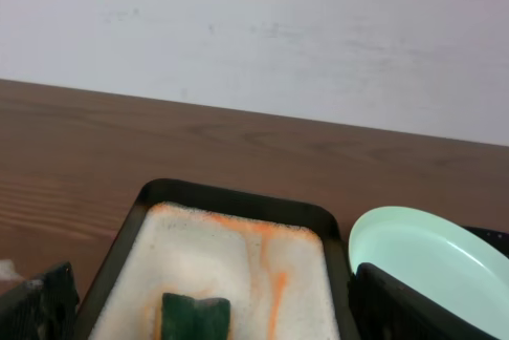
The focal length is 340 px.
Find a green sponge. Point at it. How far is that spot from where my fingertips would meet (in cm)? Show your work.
Where the fingertips would meet: at (210, 280), depth ≈ 9.5 cm
Green sponge: at (196, 318), depth ≈ 22.4 cm
Ahead = object depth - fingertip depth = 22.4 - 9.5 = 12.9 cm
Right of the fingertips ≈ -1.1 cm
Down from the fingertips ≈ 7.0 cm
Straight-line distance = √(ahead² + right² + down²) = √(12.9² + (-1.1)² + 7.0²) = 14.7 cm
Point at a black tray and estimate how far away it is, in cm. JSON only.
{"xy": [234, 203], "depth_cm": 35.0}
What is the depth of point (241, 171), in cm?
44.1
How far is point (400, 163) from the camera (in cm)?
51.4
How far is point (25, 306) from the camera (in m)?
0.071
